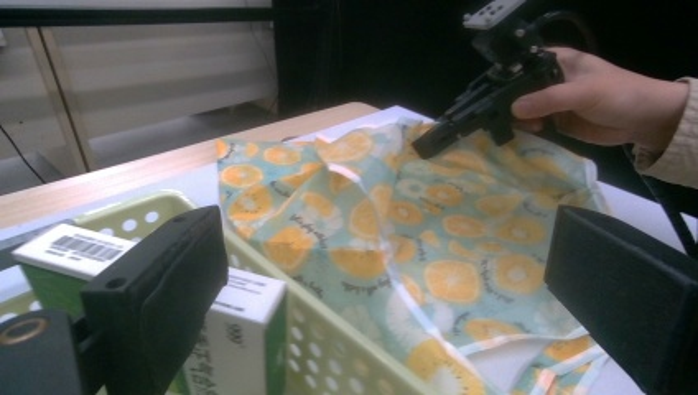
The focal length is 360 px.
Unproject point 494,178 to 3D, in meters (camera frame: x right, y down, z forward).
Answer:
(0.147, -0.019, 0.360)

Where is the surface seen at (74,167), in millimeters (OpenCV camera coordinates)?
(-1059, -119, 1368)

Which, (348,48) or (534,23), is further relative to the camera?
(348,48)

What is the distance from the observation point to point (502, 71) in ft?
1.006

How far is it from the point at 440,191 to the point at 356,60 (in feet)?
3.551

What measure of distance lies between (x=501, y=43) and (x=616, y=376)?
266mm

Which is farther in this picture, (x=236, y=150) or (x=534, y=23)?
(x=236, y=150)

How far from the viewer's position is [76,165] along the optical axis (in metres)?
1.353

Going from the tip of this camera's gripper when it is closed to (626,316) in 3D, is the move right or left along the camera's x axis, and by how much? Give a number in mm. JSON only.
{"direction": "right", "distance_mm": 45}

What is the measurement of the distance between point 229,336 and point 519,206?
29.9 cm

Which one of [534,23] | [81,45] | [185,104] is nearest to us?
[534,23]

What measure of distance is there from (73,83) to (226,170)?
119.9cm

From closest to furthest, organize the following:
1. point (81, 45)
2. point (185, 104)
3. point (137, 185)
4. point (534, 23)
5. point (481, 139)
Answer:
point (534, 23) < point (481, 139) < point (137, 185) < point (81, 45) < point (185, 104)

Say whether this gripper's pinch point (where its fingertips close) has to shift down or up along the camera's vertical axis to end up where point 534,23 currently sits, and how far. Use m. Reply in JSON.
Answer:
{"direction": "up", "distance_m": 0.141}

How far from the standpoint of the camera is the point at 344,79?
141.0 cm

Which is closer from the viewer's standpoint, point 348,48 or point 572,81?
point 572,81

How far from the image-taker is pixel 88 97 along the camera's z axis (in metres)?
1.288

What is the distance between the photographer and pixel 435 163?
1.202 ft

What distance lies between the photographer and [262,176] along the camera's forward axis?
0.436 metres

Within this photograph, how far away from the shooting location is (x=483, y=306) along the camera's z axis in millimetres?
301

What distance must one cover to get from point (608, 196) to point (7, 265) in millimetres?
629

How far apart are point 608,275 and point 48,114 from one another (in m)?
1.607

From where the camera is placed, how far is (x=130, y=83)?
137.1 cm

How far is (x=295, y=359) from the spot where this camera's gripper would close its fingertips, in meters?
0.146

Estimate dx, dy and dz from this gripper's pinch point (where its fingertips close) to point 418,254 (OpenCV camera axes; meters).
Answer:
(0.058, 0.047, 0.233)

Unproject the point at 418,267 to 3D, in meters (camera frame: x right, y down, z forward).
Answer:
(0.065, 0.065, 0.334)

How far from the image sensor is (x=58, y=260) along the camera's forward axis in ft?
0.595
